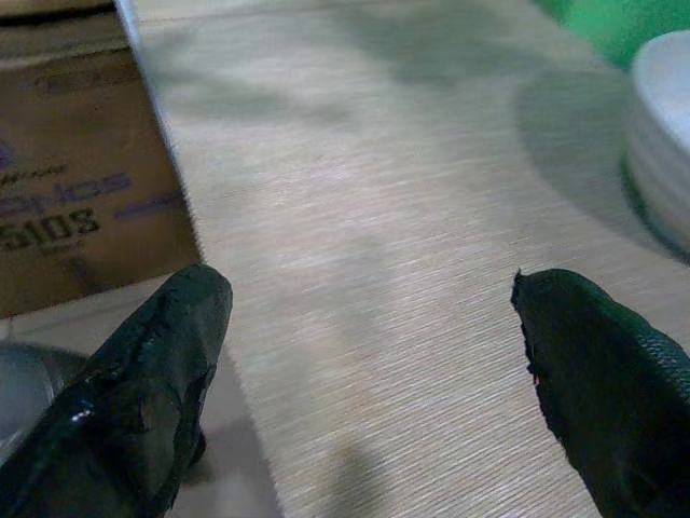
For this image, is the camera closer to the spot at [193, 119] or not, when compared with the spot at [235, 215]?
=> no
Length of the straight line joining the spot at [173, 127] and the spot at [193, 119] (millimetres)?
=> I get 12 mm.
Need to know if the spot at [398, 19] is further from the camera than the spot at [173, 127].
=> yes
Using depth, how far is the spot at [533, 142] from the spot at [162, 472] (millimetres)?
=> That's roughly 259 mm.
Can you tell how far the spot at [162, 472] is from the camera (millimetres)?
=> The camera is 69 mm from the spot at [162, 472].
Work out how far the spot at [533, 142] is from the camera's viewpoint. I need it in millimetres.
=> Close to 260 mm.
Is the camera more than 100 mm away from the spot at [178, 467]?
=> no
